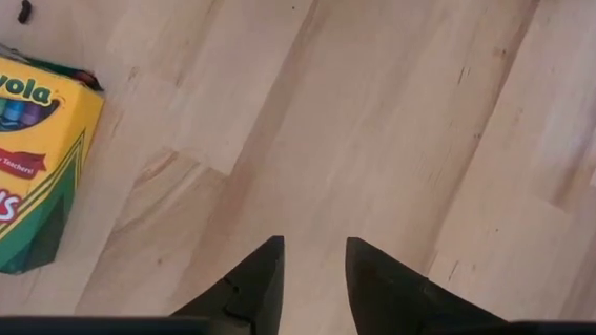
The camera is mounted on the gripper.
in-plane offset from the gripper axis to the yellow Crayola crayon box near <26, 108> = left by 0.134 metres, up by 0.036 metres
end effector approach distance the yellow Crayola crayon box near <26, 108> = 0.066 metres
